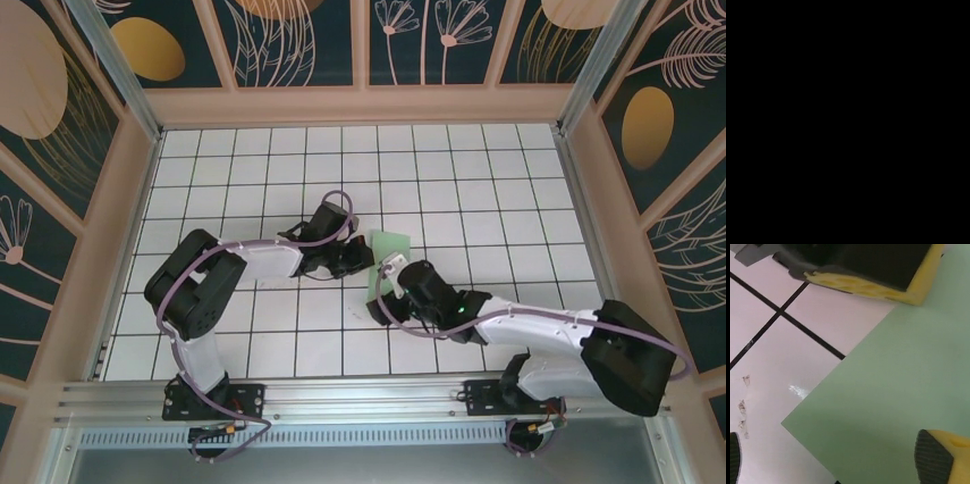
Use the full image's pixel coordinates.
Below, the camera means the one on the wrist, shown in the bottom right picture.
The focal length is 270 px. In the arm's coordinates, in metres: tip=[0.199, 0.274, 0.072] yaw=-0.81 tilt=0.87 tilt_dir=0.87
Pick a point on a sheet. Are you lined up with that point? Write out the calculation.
Sheet: at (932, 371)
Where the gripper would land if lowered straight down: (842, 451)
Gap right in the picture ≈ 0.055 m
Gap up in the picture ≈ 0.043 m
Picture right, in the arm's axes = (cos(yaw), sin(yaw)) = (cos(-0.81), sin(-0.81)) = (0.689, -0.724)
Picture up, in the arm's axes = (-sin(yaw), cos(yaw)) = (0.724, 0.689)
Move = gap right * picture right + gap up * picture up = 0.055 * (0.689, -0.724) + 0.043 * (0.724, 0.689) = (0.069, -0.010) m
New position = tip + move = (0.199, 0.274) + (0.069, -0.010) = (0.268, 0.264) m
Distance to move = sqrt(0.069^2 + (-0.010)^2) = 0.070 m
Lined up (within 0.02 m)? 0.070 >= 0.02, so no
